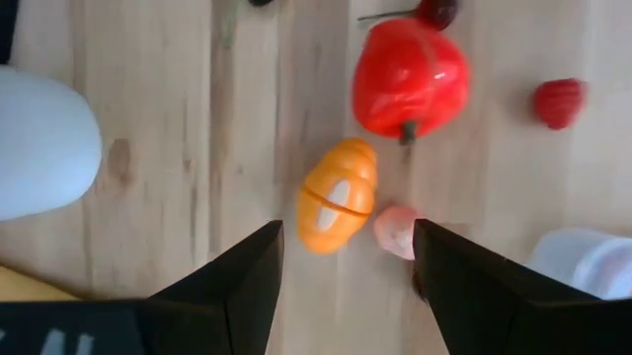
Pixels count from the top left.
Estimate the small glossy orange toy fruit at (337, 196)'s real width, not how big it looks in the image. It measures about 4.0cm.
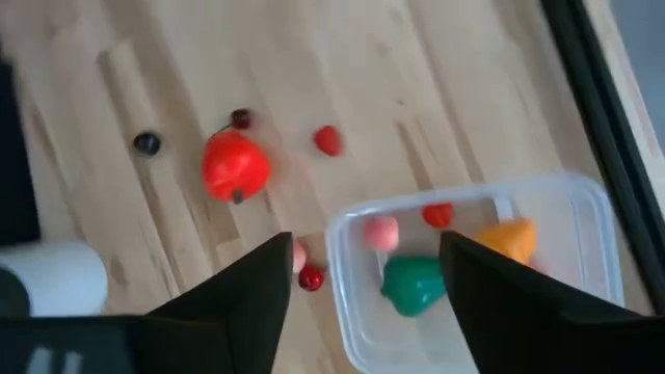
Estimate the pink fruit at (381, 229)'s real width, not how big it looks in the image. It measures about 2.9cm.
